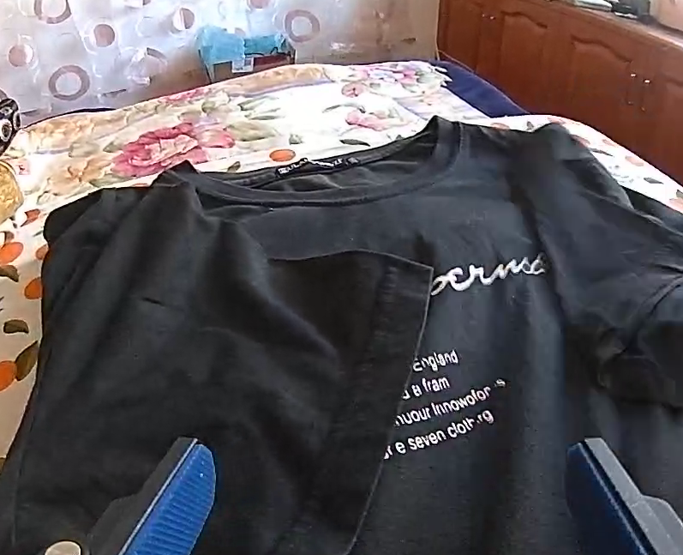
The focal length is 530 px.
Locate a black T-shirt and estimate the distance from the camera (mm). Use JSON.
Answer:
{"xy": [487, 420], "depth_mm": 201}

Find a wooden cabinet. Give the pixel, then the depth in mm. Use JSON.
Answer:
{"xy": [614, 79], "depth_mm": 1376}

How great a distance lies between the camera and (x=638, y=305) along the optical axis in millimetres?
247

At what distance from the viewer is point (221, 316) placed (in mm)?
246

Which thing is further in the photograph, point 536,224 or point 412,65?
point 412,65

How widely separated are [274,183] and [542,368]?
0.712 feet

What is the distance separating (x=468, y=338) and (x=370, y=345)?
0.150 feet

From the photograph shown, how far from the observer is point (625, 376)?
0.213 meters

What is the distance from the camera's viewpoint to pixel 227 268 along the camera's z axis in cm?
26.6

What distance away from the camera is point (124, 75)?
1.789 m

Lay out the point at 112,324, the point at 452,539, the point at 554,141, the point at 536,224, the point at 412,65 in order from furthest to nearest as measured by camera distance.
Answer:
the point at 412,65 → the point at 554,141 → the point at 536,224 → the point at 112,324 → the point at 452,539

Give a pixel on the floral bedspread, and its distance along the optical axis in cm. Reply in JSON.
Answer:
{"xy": [246, 123], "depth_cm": 111.4}

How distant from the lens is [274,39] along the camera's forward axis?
186.2cm

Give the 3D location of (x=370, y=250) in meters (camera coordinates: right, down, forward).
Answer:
(0.015, -0.015, 0.284)

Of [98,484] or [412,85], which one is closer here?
[98,484]

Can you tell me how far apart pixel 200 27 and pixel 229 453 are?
196.7cm

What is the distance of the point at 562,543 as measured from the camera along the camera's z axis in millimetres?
154

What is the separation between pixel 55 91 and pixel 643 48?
198.5cm

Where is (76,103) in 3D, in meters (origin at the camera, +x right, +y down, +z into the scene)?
(-1.015, -0.669, 1.765)

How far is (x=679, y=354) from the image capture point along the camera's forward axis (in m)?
0.219
